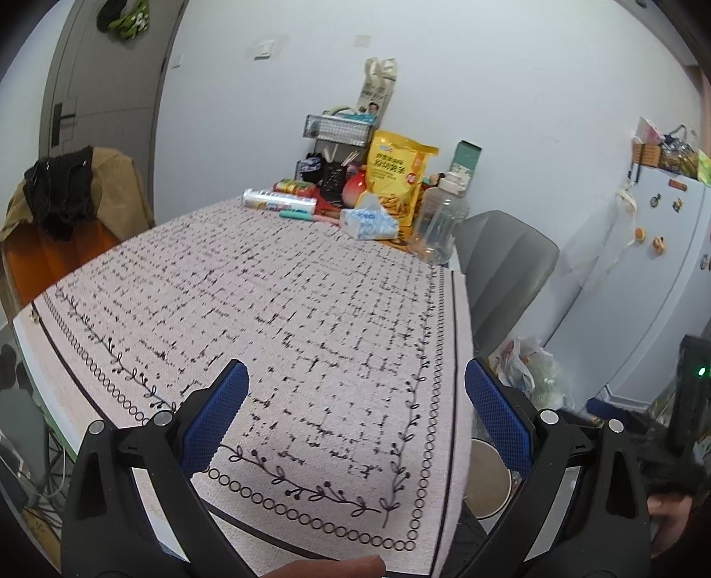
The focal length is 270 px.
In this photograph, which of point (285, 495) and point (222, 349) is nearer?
point (285, 495)

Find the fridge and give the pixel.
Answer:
(645, 285)

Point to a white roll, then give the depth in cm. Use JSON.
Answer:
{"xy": [278, 201], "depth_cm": 68.0}

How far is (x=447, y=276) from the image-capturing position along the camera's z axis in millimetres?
636

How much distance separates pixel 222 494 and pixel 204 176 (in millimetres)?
1585

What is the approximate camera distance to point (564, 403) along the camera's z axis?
2.544 feet

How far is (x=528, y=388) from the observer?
0.89m

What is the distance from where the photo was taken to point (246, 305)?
371 millimetres

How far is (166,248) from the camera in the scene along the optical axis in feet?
1.41

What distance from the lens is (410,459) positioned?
23.7 cm

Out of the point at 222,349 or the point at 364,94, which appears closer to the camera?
the point at 222,349

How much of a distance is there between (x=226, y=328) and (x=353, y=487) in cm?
24.3

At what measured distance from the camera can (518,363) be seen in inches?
38.17

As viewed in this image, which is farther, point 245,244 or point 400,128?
point 400,128

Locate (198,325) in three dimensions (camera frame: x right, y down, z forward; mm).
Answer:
(-204, 53, 312)

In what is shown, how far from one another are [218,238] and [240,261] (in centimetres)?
10.7

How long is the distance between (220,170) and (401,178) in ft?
3.40

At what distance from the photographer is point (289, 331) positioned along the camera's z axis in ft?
1.16

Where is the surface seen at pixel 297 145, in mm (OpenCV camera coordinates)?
(-260, -630, 1103)
